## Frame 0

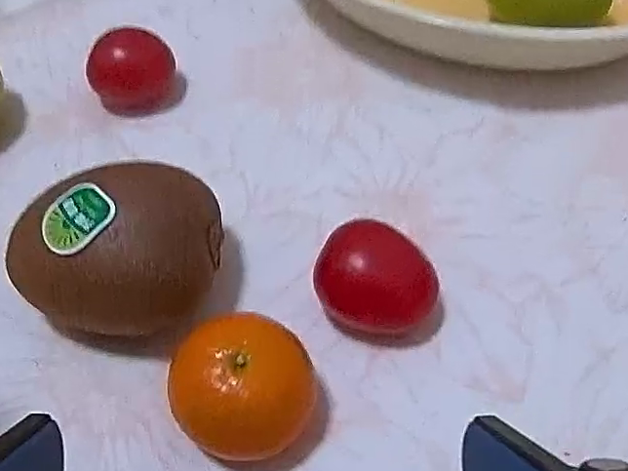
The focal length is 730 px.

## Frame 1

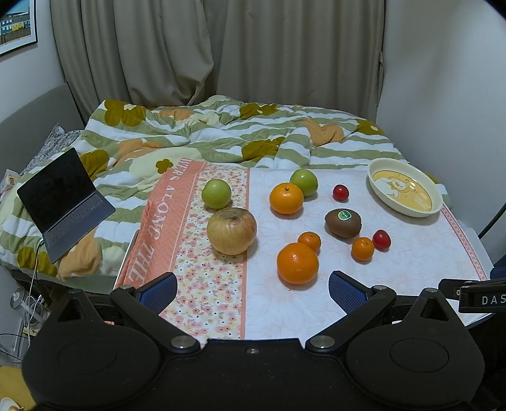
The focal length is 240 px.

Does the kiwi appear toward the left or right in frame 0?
left
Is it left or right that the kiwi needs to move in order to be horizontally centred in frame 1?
left
